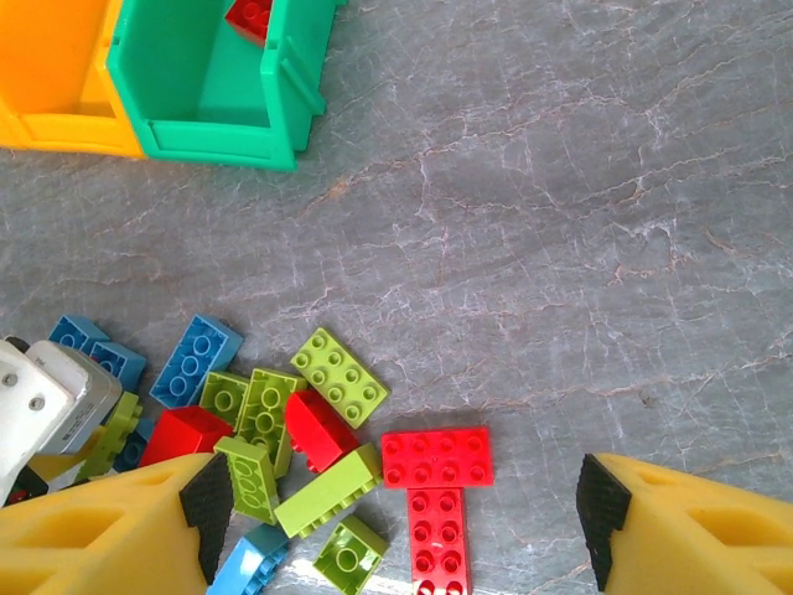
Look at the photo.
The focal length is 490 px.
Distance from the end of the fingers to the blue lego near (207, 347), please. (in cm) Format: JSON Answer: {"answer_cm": 27.8}
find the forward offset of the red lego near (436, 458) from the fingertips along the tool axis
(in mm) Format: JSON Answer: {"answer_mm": 143}
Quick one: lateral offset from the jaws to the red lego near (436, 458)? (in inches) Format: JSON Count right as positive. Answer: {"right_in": 0.8}
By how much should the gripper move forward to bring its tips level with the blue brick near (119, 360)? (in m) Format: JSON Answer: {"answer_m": 0.225}
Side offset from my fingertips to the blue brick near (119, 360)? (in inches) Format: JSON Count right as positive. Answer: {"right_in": -8.1}
